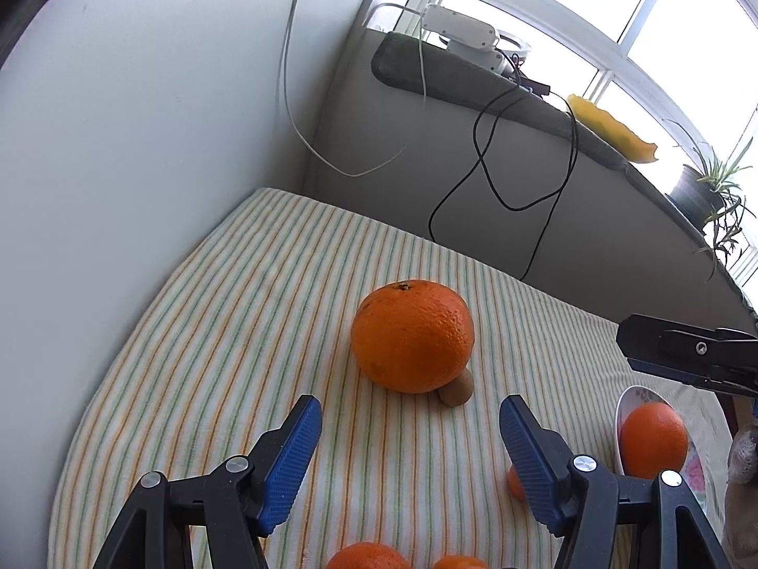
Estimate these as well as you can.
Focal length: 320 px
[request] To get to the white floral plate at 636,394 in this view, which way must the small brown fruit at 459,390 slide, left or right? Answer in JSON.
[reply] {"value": "right"}
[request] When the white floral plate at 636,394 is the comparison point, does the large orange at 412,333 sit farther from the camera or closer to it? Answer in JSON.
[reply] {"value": "closer"}
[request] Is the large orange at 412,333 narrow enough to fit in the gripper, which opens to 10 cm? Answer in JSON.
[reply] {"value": true}
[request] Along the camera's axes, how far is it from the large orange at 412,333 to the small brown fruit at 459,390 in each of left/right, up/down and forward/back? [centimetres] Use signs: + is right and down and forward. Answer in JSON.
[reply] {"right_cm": 2.9, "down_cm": 3.7, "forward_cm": 3.2}
